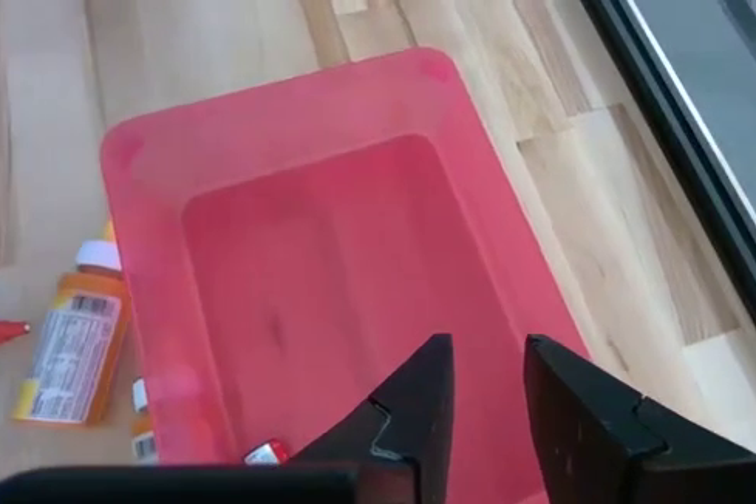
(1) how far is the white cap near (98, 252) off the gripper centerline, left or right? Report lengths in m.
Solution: Left: 0.198 metres.
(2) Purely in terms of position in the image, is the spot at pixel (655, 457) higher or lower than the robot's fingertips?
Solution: Lower.
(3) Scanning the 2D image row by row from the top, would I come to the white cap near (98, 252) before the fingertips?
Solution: Yes.
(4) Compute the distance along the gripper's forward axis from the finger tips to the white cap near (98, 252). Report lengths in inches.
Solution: 6.1 inches.
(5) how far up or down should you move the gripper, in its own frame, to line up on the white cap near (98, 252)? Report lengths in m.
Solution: Down: 0.025 metres.
